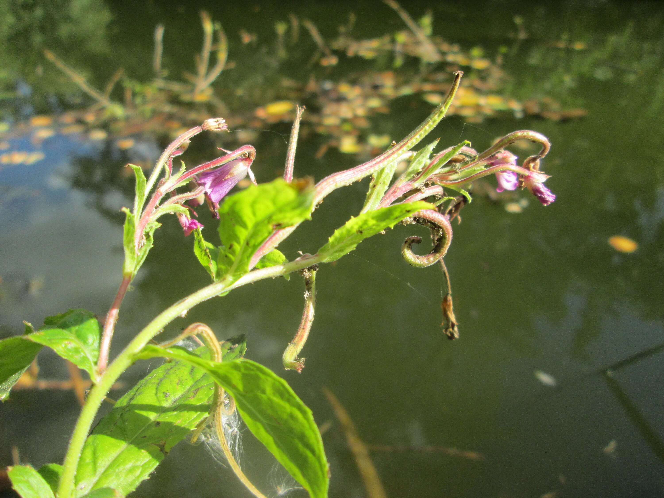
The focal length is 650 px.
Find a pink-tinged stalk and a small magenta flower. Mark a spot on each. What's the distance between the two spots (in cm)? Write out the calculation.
Pink-tinged stalk: pixel (364, 166), depth: about 14.6 cm
Small magenta flower: pixel (224, 179), depth: about 16.4 cm
Gap in the image plane: about 3.4 cm
Depth gap = 16.4 - 14.6 = 1.8 cm
Distance = sqrt(gap in the image plane^2 + depth gap^2) = sqrt(3.4^2 + 1.8^2) = 3.8 cm
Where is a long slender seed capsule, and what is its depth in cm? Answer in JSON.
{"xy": [303, 323], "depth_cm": 16.1}
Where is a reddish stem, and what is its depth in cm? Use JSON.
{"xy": [111, 324], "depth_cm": 14.8}
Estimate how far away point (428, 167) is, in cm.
15.6
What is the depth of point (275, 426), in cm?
13.9
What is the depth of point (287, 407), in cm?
13.5
